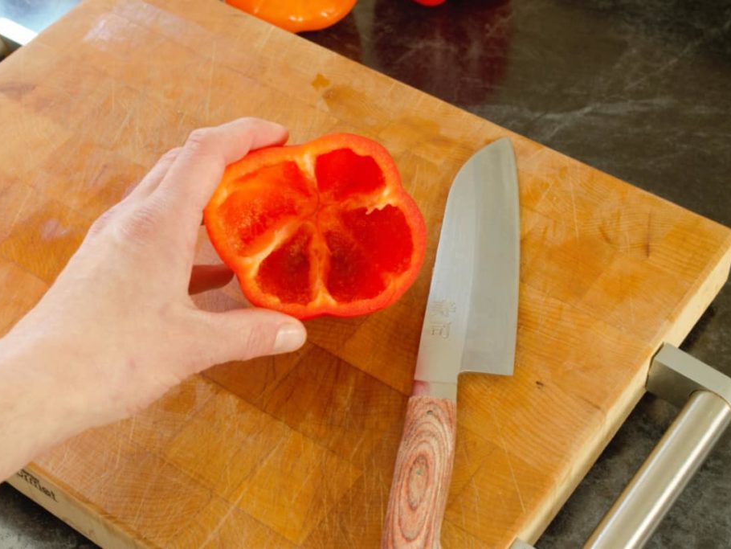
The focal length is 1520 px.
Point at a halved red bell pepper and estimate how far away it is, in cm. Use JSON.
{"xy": [318, 227], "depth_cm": 65.4}
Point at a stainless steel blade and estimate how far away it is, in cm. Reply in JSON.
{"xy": [474, 273], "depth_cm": 64.7}
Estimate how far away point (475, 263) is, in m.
0.649
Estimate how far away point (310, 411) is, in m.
0.630
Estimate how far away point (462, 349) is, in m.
0.628
